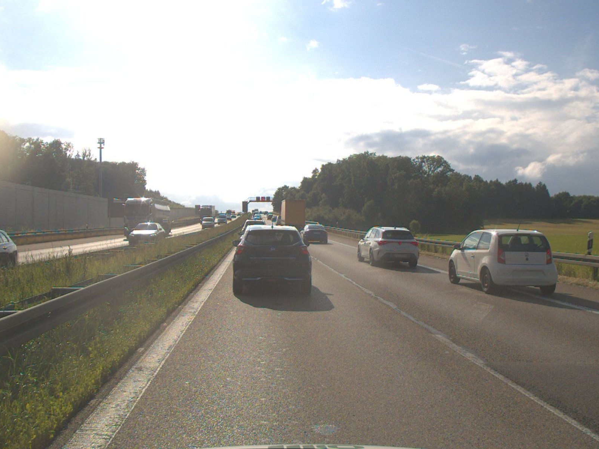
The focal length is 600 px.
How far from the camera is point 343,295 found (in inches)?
517

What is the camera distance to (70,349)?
5897 millimetres

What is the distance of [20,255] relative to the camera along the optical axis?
9.68 m

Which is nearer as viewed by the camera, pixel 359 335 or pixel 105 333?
pixel 105 333

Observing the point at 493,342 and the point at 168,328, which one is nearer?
the point at 493,342

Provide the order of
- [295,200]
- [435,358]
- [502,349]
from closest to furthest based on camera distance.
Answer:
[435,358], [502,349], [295,200]

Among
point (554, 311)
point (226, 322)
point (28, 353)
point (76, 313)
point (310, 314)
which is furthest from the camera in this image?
point (554, 311)

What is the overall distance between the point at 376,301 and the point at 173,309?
13.4 ft

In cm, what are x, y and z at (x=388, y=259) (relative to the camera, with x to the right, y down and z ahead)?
(324, 120, 2205)

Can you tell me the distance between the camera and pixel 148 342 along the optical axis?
306 inches

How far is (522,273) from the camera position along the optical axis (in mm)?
13953

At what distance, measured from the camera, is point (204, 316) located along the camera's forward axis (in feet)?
32.7

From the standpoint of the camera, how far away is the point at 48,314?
19.2ft

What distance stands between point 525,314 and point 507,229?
3.94 metres

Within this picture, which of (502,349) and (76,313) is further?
(502,349)

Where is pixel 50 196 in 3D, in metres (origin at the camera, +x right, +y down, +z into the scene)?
(-29.97, -3.23, 72.02)

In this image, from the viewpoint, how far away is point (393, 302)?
39.1ft

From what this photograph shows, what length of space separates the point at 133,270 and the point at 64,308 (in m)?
4.42

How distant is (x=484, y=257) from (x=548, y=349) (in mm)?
7096

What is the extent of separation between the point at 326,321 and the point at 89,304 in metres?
3.79

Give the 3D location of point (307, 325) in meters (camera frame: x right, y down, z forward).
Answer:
(0.12, 1.47, 9.20)

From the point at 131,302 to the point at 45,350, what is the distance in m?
3.32

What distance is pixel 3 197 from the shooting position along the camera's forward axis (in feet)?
192
